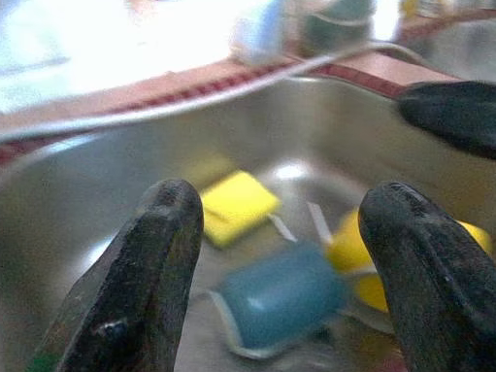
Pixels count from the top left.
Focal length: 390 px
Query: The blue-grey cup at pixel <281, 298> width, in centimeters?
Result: 6.9
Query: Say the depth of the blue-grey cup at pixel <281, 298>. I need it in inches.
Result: 12.1
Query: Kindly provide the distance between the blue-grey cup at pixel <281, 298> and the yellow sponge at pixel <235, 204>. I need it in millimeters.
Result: 172
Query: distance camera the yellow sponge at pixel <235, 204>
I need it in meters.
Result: 0.462
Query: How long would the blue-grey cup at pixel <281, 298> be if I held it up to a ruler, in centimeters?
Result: 9.7
